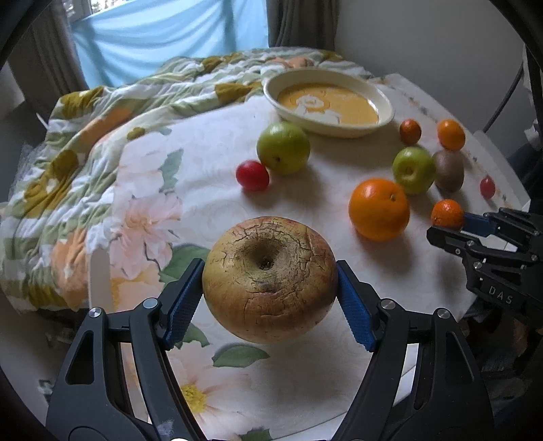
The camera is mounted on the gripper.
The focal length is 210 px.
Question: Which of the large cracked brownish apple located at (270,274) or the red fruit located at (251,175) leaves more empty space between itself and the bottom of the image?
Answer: the red fruit

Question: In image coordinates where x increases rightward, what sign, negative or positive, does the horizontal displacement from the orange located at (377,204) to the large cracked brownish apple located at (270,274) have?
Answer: negative

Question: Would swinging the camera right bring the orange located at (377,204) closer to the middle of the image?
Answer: yes

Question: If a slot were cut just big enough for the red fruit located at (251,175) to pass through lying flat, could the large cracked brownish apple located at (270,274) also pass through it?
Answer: no

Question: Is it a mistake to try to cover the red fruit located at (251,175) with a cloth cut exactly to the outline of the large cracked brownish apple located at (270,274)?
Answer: no

